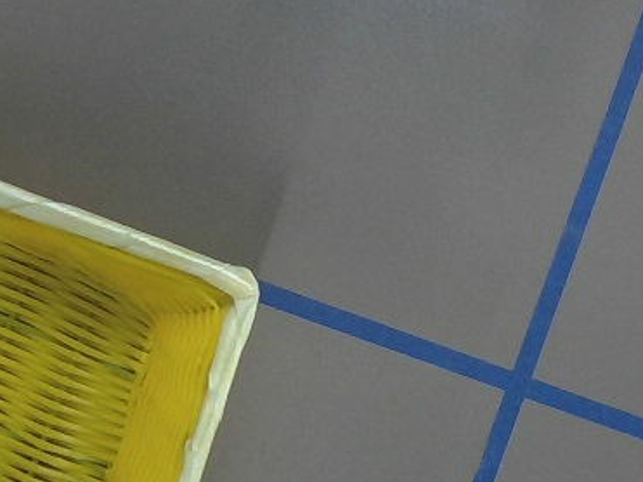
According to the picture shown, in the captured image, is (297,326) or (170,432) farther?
(297,326)

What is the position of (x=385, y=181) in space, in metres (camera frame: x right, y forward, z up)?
(0.030, 0.378, 0.028)

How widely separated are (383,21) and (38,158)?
171 millimetres

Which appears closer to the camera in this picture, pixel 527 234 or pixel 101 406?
pixel 101 406

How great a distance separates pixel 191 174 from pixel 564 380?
8.00 inches

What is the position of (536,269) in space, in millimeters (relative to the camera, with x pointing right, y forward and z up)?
(104, 383, -14)

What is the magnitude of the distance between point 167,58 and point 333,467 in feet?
0.67

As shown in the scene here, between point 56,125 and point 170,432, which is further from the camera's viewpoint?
point 56,125

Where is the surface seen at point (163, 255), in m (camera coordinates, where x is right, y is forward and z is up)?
(-0.058, 0.295, -0.005)

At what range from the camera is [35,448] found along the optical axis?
356 millimetres

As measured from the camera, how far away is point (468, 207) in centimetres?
38.1

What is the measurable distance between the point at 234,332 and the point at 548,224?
170mm

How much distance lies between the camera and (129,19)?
36.9 cm

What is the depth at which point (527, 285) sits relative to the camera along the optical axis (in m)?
0.38

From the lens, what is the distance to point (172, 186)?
14.59 inches

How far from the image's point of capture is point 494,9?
0.38 metres

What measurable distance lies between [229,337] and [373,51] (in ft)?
0.52

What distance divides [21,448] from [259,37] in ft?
0.70

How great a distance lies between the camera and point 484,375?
1.249 ft

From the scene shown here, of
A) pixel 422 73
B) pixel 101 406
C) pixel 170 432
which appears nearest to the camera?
pixel 170 432

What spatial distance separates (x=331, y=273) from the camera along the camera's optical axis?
1.233 ft

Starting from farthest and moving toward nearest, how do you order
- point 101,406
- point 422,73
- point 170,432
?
point 422,73 > point 101,406 > point 170,432

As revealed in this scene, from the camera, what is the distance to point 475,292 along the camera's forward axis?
0.38 m
